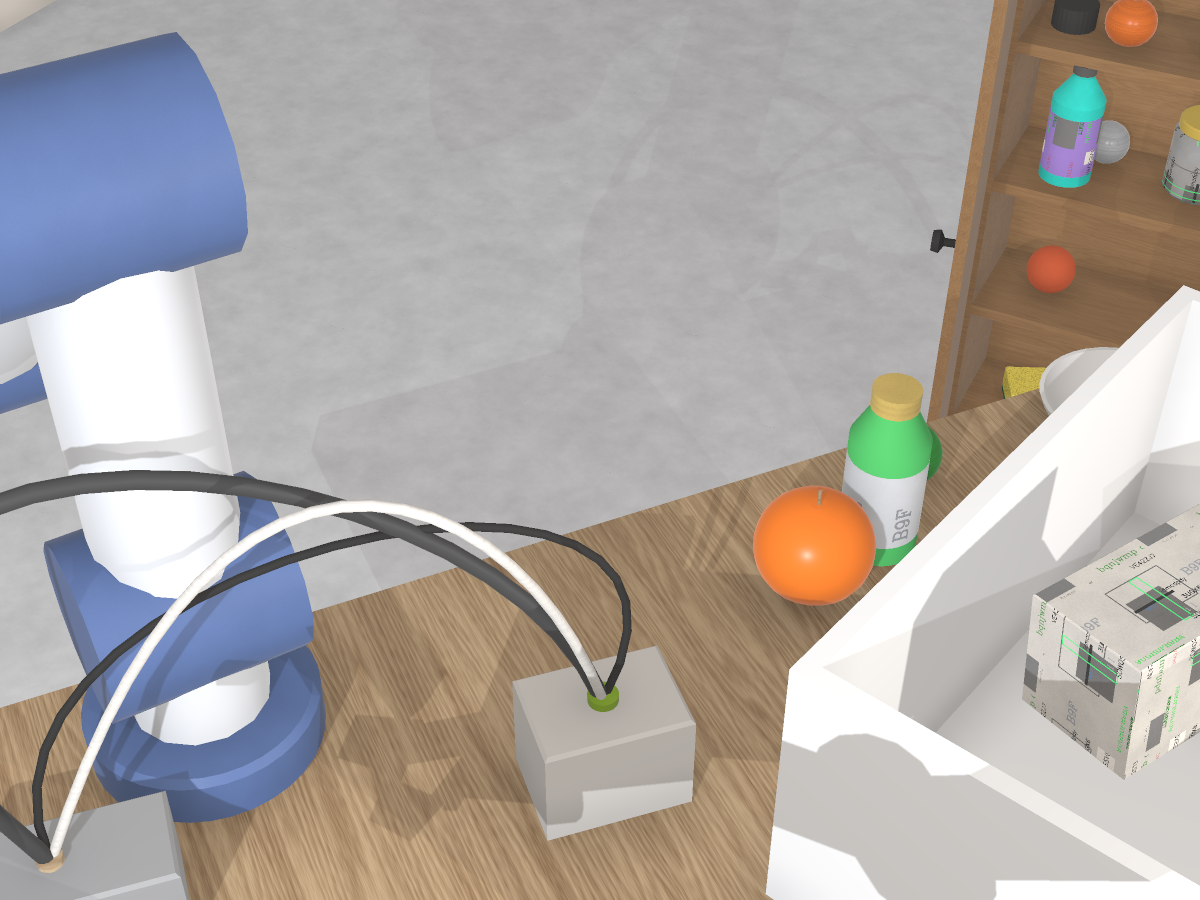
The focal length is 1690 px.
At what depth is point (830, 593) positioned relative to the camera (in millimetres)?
1001

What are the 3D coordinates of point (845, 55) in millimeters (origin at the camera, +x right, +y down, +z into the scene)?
(494, -794, 3409)

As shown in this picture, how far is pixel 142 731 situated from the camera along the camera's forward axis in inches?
35.91

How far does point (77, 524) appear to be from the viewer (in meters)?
2.340

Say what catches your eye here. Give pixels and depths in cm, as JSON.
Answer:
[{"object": "bottle", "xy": [890, 464], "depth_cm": 100.7}]

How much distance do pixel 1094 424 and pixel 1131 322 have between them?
4.857ft

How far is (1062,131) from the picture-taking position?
218.2cm

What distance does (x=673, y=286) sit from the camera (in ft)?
9.130

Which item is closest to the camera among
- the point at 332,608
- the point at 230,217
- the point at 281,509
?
the point at 230,217

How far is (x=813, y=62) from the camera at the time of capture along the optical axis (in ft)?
11.107

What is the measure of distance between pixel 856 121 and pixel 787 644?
234.4 cm

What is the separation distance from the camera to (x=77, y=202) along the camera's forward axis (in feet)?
2.233

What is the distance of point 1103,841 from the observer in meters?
0.692

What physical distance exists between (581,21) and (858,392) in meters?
1.323

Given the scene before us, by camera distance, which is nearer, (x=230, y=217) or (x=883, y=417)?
(x=230, y=217)

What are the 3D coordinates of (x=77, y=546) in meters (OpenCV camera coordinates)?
(-0.260, 0.048, 0.843)

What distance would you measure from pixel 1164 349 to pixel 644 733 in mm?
385

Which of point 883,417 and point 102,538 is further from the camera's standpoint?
point 883,417
